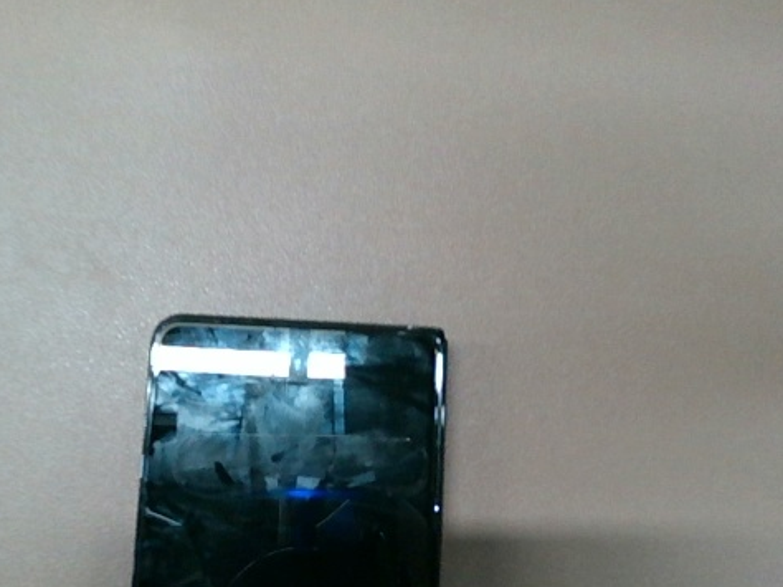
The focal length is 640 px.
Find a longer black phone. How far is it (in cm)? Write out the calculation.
Pixel: (291, 531)
Edge pixels: (134, 544), (439, 561)
Span in pixels = √((439 − 134)² + (561 − 544)²) = 305 px
Actual span ≈ 7.0 cm
Depth = focal length × actual span / span in pixels = 640 × 7.0 / 305 = 14.7 cm
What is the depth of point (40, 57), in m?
0.167
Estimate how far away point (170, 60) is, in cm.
16.7
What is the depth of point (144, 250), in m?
0.163
